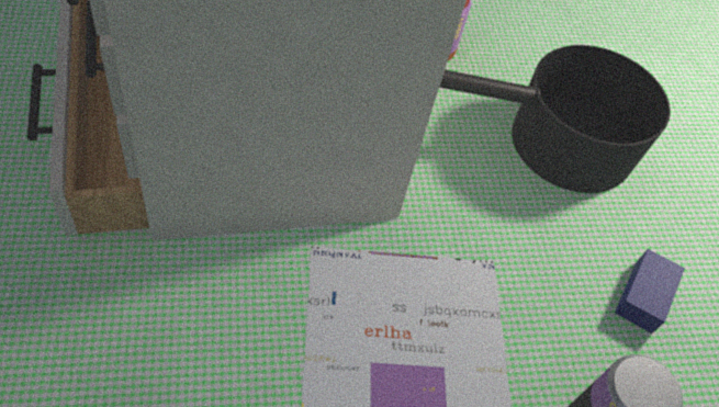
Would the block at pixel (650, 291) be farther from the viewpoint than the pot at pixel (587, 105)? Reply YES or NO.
NO
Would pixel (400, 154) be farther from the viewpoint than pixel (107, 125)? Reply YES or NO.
NO
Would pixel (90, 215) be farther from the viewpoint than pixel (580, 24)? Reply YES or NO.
NO
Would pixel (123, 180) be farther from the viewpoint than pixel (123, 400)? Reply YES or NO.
YES
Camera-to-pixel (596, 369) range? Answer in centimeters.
About 73.6 centimetres
